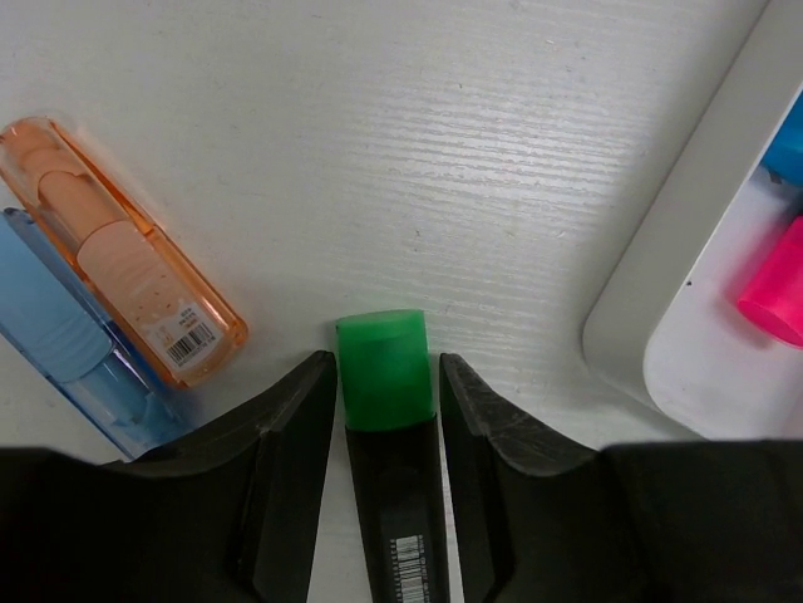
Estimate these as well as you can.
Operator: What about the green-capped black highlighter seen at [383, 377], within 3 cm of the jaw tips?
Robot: yes
